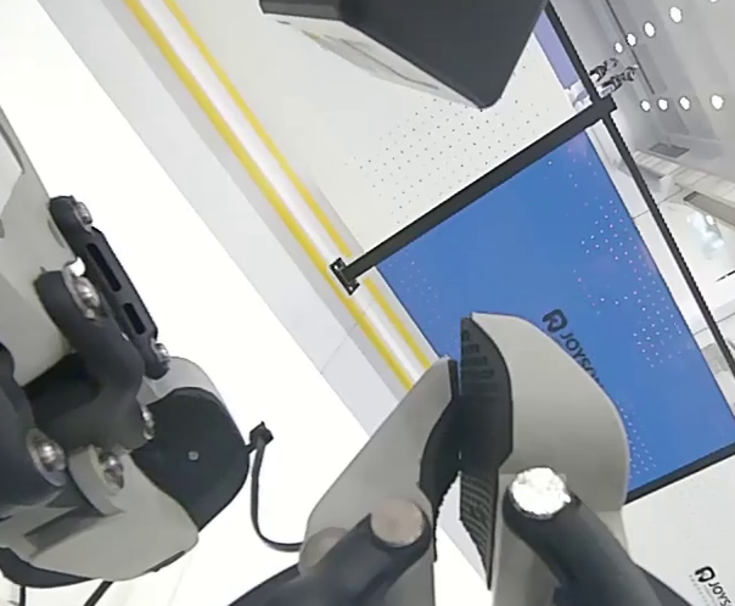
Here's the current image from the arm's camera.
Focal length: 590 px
is the surface at column 416, row 39 more distant from the lens than the surface at column 644, row 488
A. No
B. Yes
A
Which is nearest the camera out of the surface at column 43, row 271 and the surface at column 672, row 37?
A. the surface at column 672, row 37
B. the surface at column 43, row 271
B
Is the surface at column 21, row 297 set back farther from the camera than the surface at column 202, row 518?
A. No
B. Yes
A
please estimate depth for the surface at column 374, row 198
A. 2.84 m
B. 5.21 m
C. 0.84 m
D. 1.55 m
D
Measure how far the surface at column 202, row 518 and the surface at column 21, row 297 are from each other.
A. 0.85 m
B. 0.08 m
C. 0.18 m
D. 0.39 m
B
